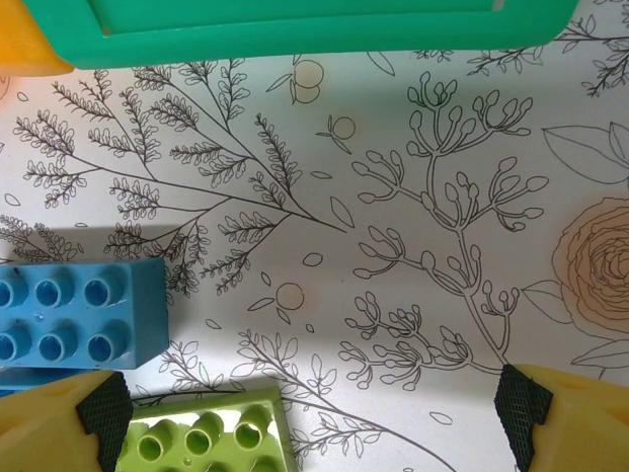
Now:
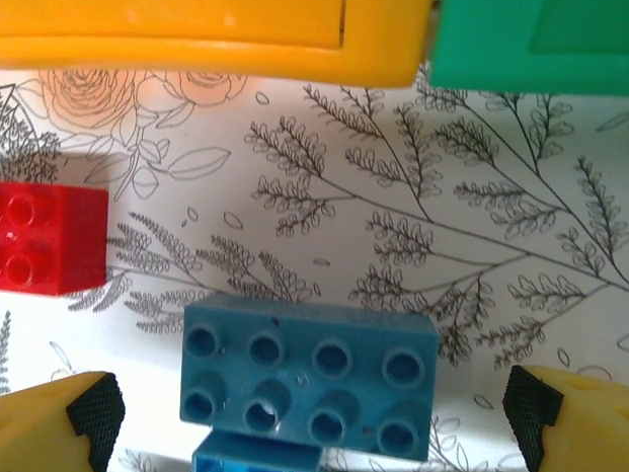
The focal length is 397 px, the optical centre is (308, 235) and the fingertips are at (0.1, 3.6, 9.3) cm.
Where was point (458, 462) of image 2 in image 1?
[201, 377]
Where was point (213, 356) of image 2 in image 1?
out of view
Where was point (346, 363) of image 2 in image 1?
[58, 294]
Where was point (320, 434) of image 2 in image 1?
[50, 355]
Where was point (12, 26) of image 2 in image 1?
out of view
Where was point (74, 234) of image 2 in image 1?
out of view
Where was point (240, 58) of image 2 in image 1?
out of view
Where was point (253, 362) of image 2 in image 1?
out of view
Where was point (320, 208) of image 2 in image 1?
[75, 181]
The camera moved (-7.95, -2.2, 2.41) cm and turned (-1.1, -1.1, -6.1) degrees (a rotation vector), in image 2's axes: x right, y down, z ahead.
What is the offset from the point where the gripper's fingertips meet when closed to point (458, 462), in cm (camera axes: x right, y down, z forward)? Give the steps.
Same point in image 1: (201, 377)
Lens distortion: small
Corrected for the turn = (201, 377) rotated by (1.1, 1.1, 6.1) degrees = (196, 356)
Disparity in x = 196 - 458 = -262 px
Pixels from centre = 196 - 308 = -112 px
Depth = (focal length × move right - pixels from centre × move ahead) / disparity = (397 × (-7.95) - (-112) × 2.41) / (-262) = (-3156.15 - (-269.92)) / (-262) = -2886.23 / (-262) = 11.0 cm
Right of the camera = (x - centre x) × depth / focal length = (458 - 308) × 11.0 / 397 = 4.2 cm
Down from the camera = (y - centre y) × depth / focal length = (462 - 235) × 11.0 / 397 = 6.3 cm
Offset = (right, down, depth) - fingertips = (4.2, 6.3, 11.0) - (0.1, 3.6, 9.3) = (4.1, 2.7, 1.7) cm
Would the fingertips close on that exact spot? no
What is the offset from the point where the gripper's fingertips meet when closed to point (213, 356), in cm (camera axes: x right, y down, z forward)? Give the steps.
Same point in image 1: out of view, so can't triangulate
Depth ≈ 9.7 cm
Right of the camera = (x - centre x) × depth / focal length = (213 - 308) × 9.7 / 397 = -2.3 cm
Down from the camera = (y - centre y) × depth / focal length = (356 - 235) × 9.7 / 397 = 3.0 cm
Offset = (right, down, depth) - fingertips = (-2.3, 3.0, 9.7) - (0.1, 3.6, 9.3) = (-2.4, -0.6, 0.4) cm
Would the fingertips close on that exact spot? maybe
